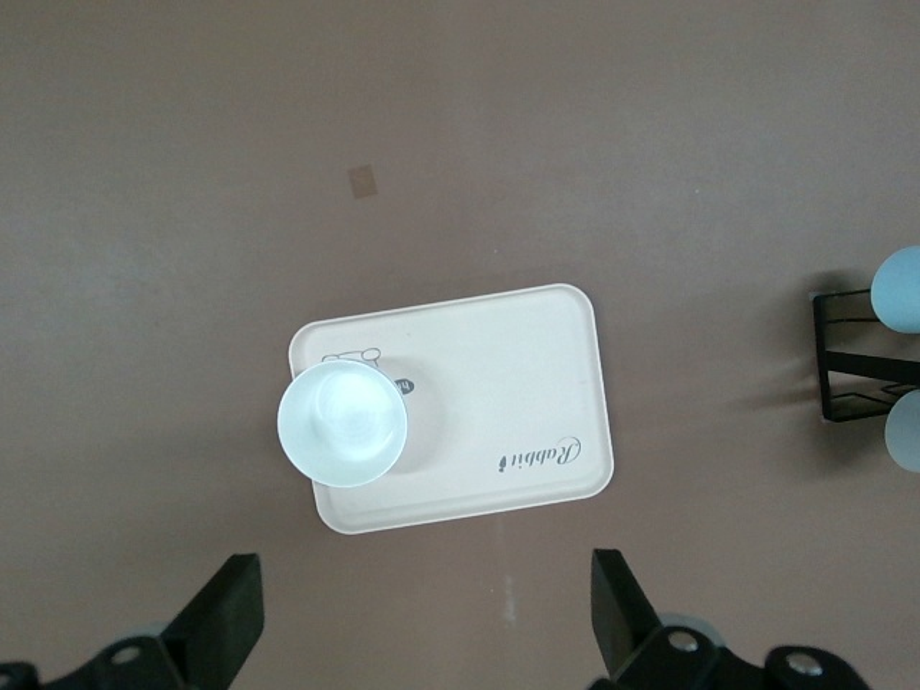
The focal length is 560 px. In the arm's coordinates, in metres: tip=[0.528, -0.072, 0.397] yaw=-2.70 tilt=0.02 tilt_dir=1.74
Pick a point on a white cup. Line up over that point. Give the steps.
White cup: pixel (342, 423)
Where the gripper would land: (456, 370)
Offset right in the picture: about -0.112 m
Offset up in the picture: about -0.048 m
Picture right, in the arm's axes = (cos(yaw), sin(yaw)) = (cos(-2.70), sin(-2.70)) = (-0.904, -0.427)
Picture up, in the arm's axes = (-sin(yaw), cos(yaw)) = (0.427, -0.904)
Move = offset right * picture right + offset up * picture up = -0.112 * (-0.904, -0.427) + (-0.048) * (0.427, -0.904) = (0.081, 0.091) m
Goal = tip + move = (0.528, -0.072) + (0.081, 0.091) = (0.609, 0.019) m
Distance to move = sqrt(0.081^2 + 0.091^2) = 0.122 m
Lined up before the move (within 0.02 m)? 0.122 >= 0.02, so no
